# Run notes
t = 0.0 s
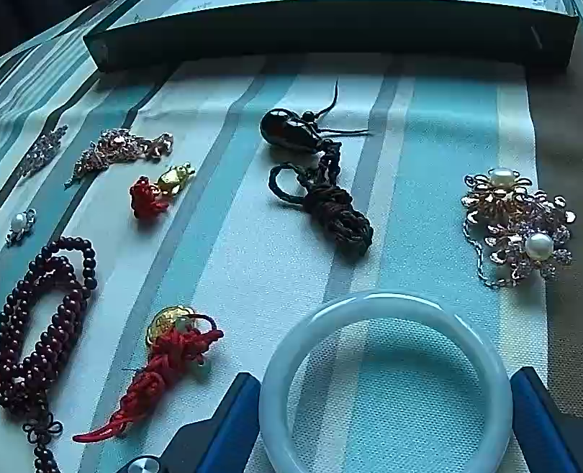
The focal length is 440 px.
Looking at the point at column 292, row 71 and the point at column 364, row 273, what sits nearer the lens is the point at column 364, row 273.
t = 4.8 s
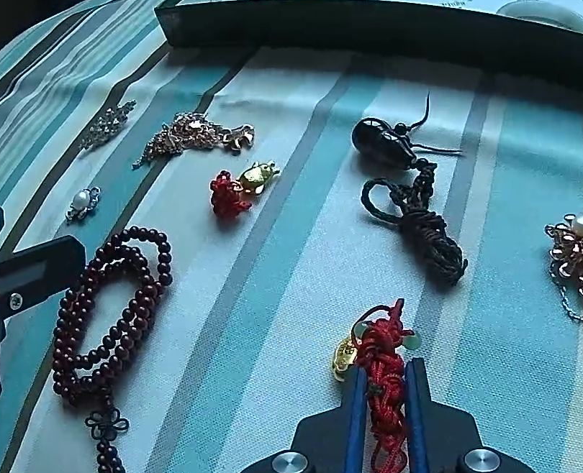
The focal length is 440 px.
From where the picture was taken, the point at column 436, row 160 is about 18.4 cm away.
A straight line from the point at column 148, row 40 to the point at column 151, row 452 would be 31.6 cm long.
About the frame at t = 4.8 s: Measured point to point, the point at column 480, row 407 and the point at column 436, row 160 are 10.8 cm apart.
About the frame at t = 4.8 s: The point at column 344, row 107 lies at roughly 21.4 cm from the camera.
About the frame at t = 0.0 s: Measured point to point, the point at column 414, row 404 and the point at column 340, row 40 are 20.1 cm apart.
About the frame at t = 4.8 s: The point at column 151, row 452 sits 14.0 cm from the camera.
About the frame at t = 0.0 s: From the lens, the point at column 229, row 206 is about 18.4 cm away.
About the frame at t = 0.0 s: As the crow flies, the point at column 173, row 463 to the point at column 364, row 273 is 9.1 cm.
